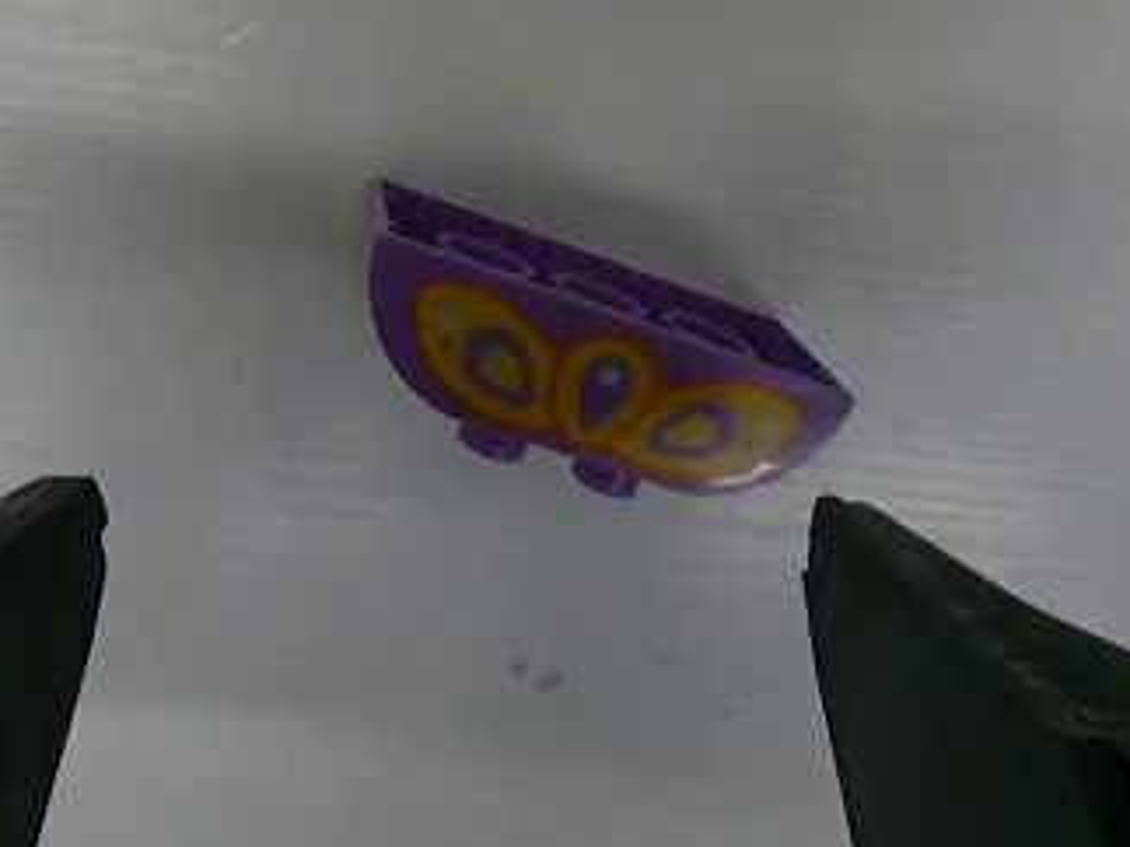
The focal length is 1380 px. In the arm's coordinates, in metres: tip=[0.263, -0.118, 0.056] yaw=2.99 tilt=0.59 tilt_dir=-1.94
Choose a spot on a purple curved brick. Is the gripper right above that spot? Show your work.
Purple curved brick: at (589, 372)
Going straight down, the gripper lands at: (412, 381)
Gap right in the picture: about 0.020 m
Gap up in the picture: about 0.011 m
Picture right, in the arm's axes = (cos(yaw), sin(yaw)) = (cos(2.99), sin(2.99)) = (-0.989, 0.151)
Picture up, in the arm's axes = (-sin(yaw), cos(yaw)) = (-0.151, -0.989)
Move = gap right * picture right + gap up * picture up = 0.020 * (-0.989, 0.151) + 0.011 * (-0.151, -0.989) = (-0.021, -0.008) m
Goal = tip + move = (0.263, -0.118) + (-0.021, -0.008) = (0.242, -0.126) m
Distance to move = sqrt((-0.021)^2 + (-0.008)^2) = 0.022 m
Lined up (within 0.02 m)? 0.022 >= 0.02, so no
